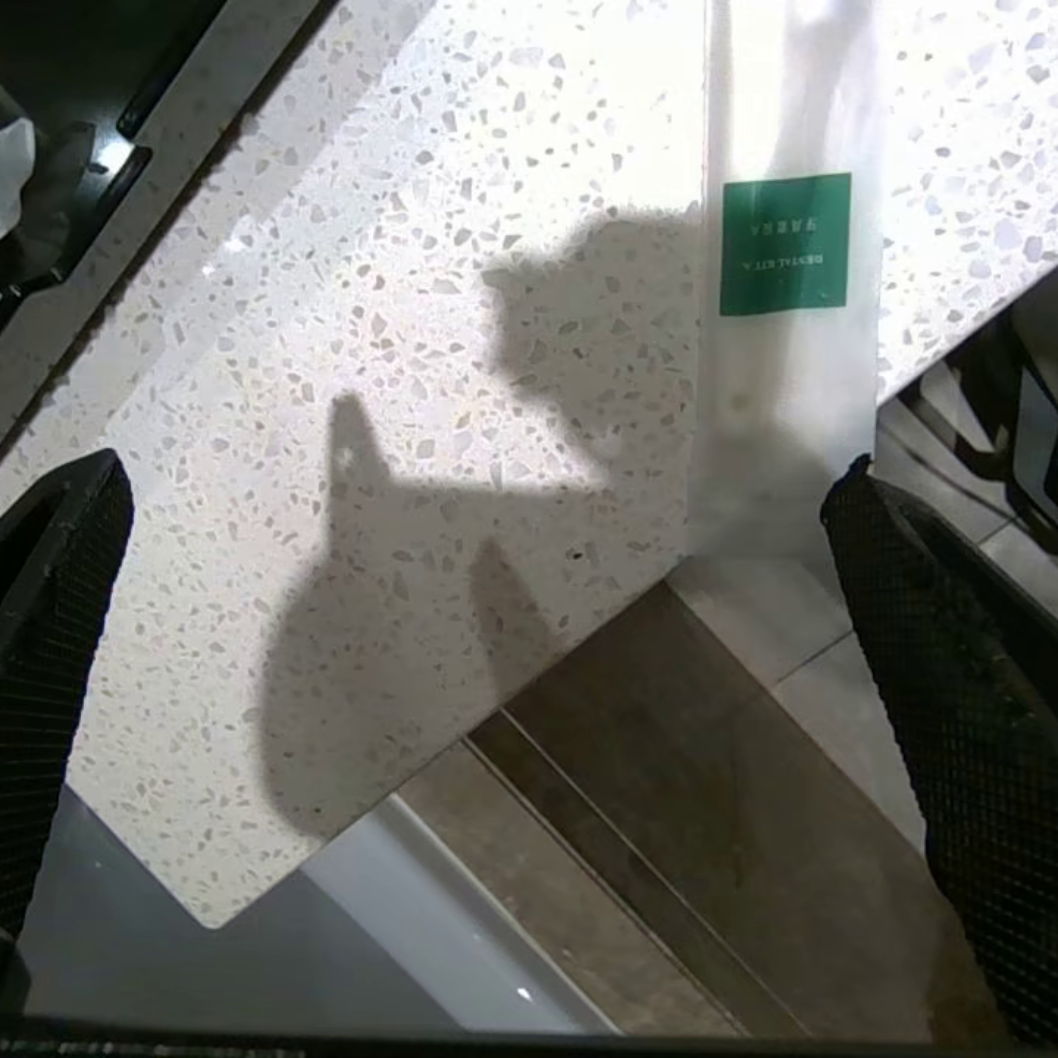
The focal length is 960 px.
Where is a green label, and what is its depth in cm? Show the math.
Location: (782, 250)
Opposite edges: (785, 180), (785, 309)
Apparent span = 309 - 180 = 129 px
Physical span ≈ 2.7 cm
Depth = focal length * physical span / apparent span = 960 * 2.7 / 129 = 20.1 cm
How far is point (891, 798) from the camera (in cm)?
113.1
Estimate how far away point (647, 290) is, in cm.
22.6
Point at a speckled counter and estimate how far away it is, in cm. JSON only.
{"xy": [372, 369], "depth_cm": 25.0}
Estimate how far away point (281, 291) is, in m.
0.25
